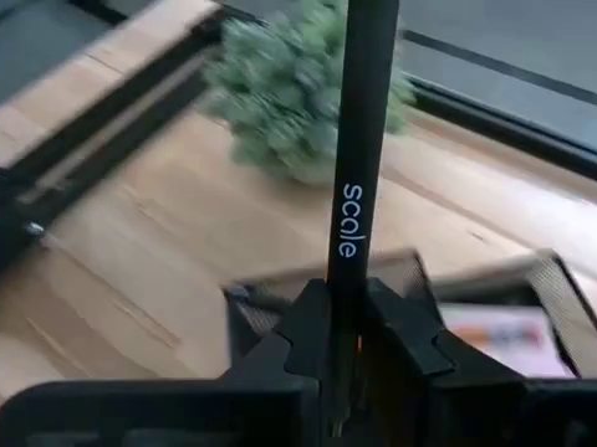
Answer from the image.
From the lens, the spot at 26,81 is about 178.9 cm away.
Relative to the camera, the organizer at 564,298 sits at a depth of 28.7 cm.
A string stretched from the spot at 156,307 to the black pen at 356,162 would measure 26.4 cm.
